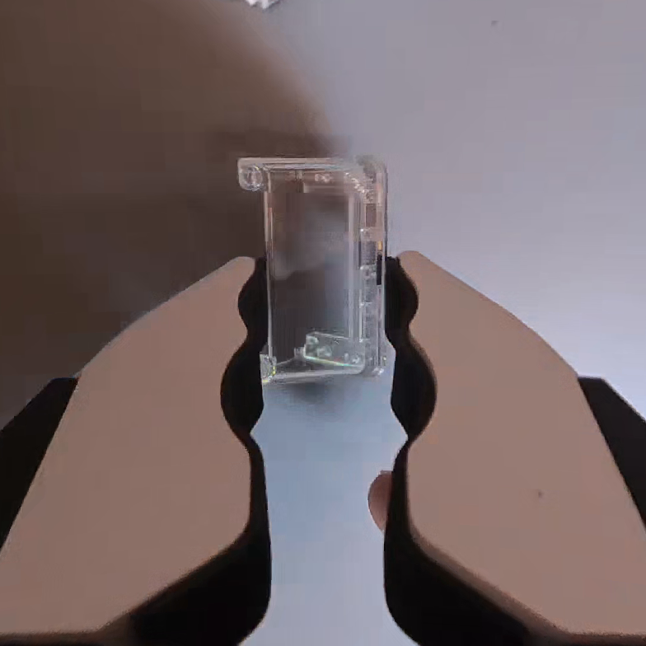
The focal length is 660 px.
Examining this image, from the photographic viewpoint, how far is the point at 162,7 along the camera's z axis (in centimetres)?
14.1

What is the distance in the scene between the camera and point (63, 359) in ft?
0.53

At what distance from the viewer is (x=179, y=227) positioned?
0.15m

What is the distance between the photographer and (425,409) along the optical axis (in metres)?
0.10

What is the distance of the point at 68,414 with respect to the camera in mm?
89

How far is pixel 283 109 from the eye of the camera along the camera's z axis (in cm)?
14.7

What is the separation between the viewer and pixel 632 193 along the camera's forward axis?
154 mm
